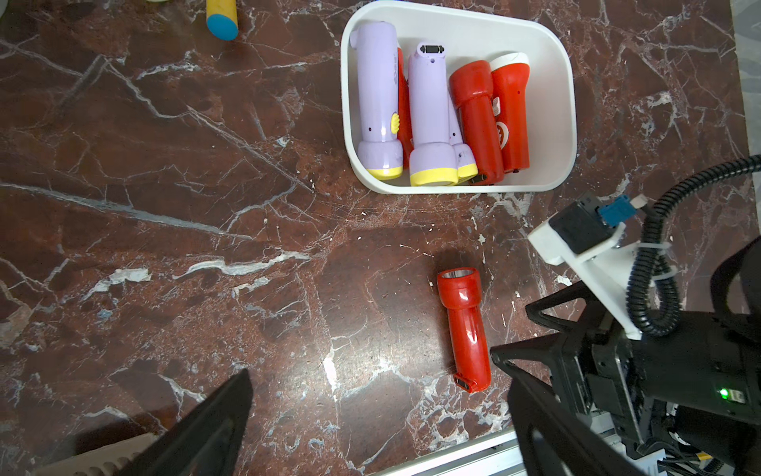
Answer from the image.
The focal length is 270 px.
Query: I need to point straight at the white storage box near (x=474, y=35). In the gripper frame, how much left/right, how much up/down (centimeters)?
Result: 10.0 cm to the right, 13.8 cm up
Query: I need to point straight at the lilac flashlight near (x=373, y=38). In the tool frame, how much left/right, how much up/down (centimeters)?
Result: 0.4 cm to the left, 12.6 cm up
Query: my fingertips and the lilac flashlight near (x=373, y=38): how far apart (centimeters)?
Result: 24.0 cm
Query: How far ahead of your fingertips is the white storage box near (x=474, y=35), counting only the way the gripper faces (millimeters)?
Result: 275 mm
